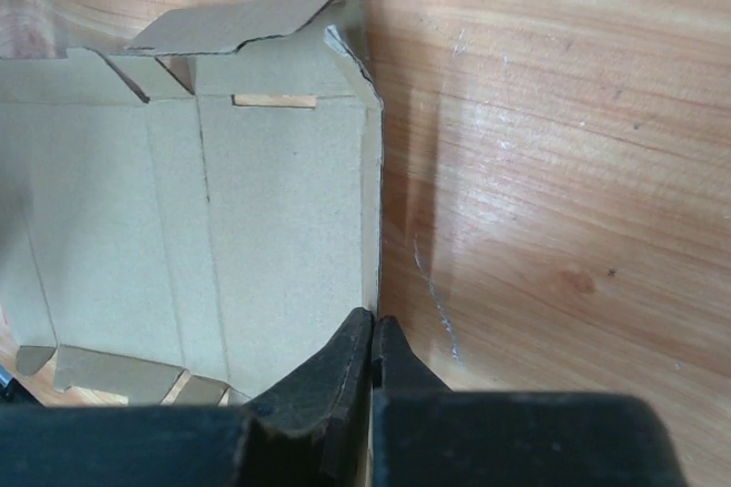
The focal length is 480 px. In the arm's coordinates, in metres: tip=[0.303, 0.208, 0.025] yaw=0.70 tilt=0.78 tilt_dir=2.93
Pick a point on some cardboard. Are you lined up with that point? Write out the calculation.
Cardboard: at (174, 191)
Going straight down, the gripper lands at: (390, 310)
Offset right in the picture ≈ -0.097 m
Offset up in the picture ≈ 0.034 m
Picture right, in the arm's axes = (cos(yaw), sin(yaw)) = (cos(0.70), sin(0.70)) = (0.765, 0.644)
Picture up, in the arm's axes = (-sin(yaw), cos(yaw)) = (-0.644, 0.765)
Move = offset right × picture right + offset up × picture up = -0.097 × (0.765, 0.644) + 0.034 × (-0.644, 0.765) = (-0.096, -0.036) m
Goal = tip + move = (0.303, 0.208) + (-0.096, -0.036) = (0.207, 0.172) m
Length of the move = √((-0.096)² + (-0.036)²) = 0.103 m
Lined up (within 0.02 m)? 0.103 ≥ 0.02, so no
